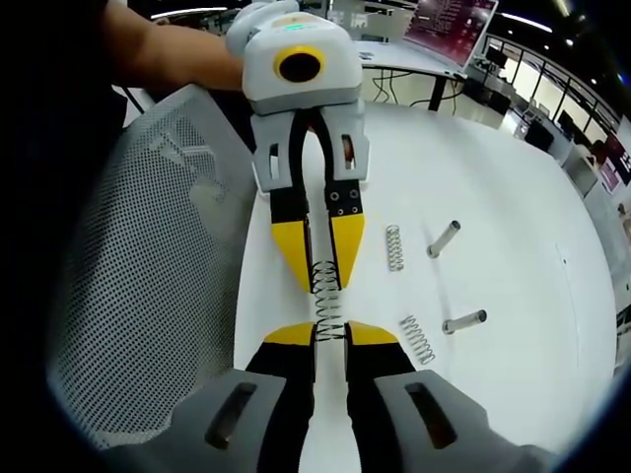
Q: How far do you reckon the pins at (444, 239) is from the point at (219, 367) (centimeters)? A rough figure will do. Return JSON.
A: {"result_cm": 27}
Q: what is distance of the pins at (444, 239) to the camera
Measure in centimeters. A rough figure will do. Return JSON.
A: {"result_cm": 19}
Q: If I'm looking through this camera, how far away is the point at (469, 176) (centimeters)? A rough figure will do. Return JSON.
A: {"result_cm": 31}
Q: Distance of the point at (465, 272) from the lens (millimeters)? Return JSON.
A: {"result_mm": 207}
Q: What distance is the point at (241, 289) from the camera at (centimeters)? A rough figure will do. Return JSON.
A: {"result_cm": 20}
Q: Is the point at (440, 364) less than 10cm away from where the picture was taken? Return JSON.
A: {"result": false}
